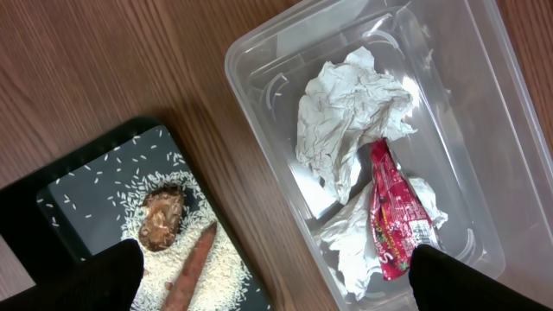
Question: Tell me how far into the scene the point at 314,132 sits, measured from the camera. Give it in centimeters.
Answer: 28.4 centimeters

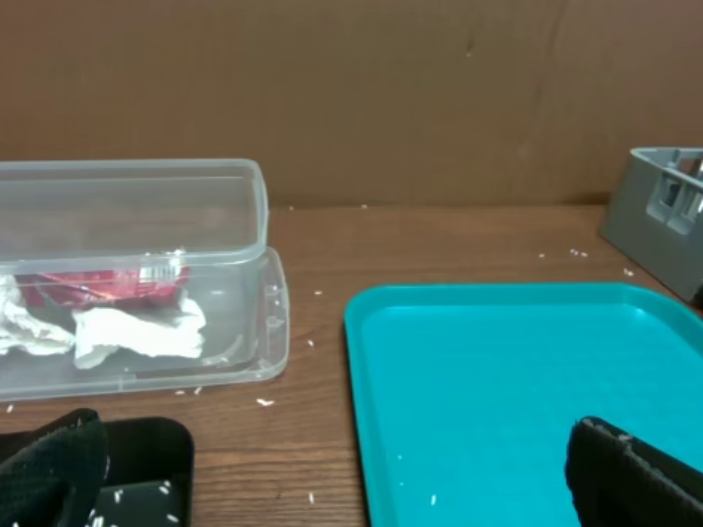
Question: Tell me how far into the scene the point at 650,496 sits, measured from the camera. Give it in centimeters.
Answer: 7.3 centimeters

